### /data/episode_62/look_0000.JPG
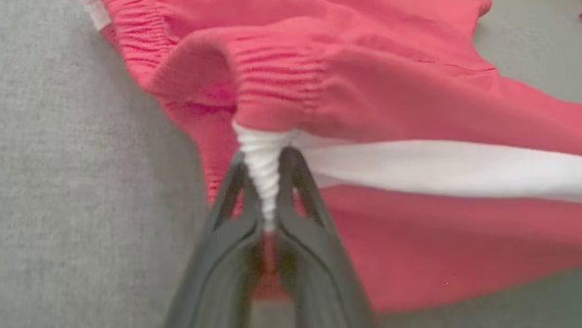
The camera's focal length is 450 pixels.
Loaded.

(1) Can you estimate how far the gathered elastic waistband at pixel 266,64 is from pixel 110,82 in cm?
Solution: Close to 11.9 centimetres.
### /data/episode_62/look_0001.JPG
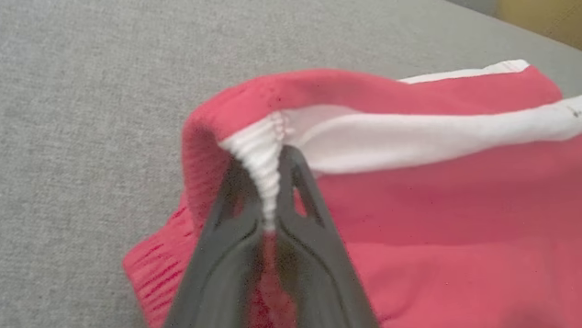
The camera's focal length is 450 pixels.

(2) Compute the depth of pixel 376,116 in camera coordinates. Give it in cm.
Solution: Depth: 12.0 centimetres.
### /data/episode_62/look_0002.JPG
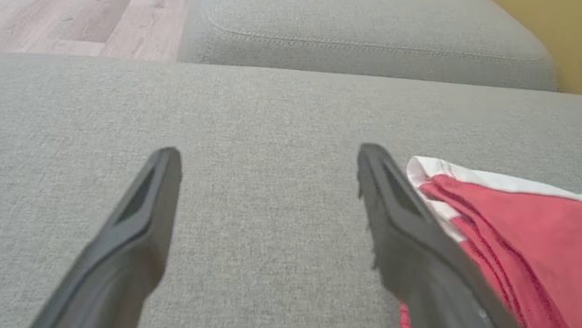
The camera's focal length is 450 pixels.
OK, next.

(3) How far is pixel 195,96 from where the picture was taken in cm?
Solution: Its depth is about 36.6 centimetres.
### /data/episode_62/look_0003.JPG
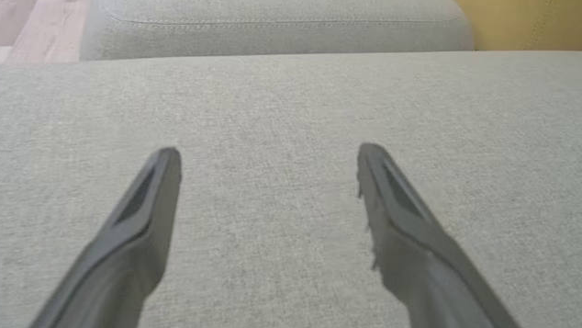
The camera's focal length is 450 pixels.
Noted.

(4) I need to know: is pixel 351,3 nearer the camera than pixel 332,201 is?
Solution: no
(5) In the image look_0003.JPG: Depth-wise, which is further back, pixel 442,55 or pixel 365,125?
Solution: Probably pixel 442,55.
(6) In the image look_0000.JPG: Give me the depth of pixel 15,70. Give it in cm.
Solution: Around 17.9 centimetres.
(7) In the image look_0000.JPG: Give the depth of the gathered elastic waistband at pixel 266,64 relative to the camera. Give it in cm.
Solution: Depth: 10.2 centimetres.
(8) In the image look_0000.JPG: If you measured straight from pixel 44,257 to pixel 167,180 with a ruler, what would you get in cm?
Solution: Just about 5.1 centimetres.
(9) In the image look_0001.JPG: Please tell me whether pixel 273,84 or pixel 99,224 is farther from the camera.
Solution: Pixel 99,224 is the farther one.
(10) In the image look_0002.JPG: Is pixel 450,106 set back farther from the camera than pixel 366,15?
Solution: no
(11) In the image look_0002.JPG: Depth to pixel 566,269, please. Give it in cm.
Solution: Depth: 19.8 centimetres.
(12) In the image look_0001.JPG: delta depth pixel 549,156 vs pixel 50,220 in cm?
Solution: 2.3 centimetres.
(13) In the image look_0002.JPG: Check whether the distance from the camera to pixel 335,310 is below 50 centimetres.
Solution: yes
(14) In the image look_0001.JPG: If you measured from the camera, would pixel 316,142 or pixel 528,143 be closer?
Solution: pixel 316,142
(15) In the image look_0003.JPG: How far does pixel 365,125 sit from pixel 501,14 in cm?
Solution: approx 49.5 centimetres
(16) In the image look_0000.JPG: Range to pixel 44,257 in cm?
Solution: It's roughly 14.6 centimetres from the lens.
